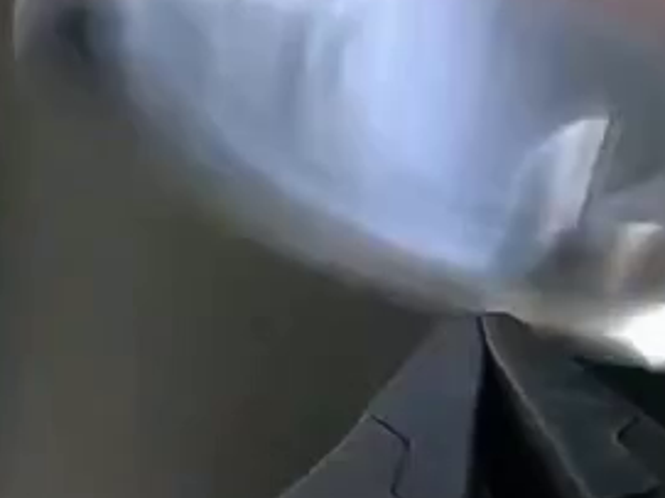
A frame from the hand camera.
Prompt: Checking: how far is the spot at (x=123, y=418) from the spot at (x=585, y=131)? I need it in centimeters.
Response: That's roughly 8.5 cm.

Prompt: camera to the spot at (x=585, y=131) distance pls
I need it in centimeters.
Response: That's 11.5 cm.

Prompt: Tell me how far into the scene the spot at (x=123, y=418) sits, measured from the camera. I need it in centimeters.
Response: 13.2 cm.

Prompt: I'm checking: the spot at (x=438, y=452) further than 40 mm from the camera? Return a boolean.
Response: True

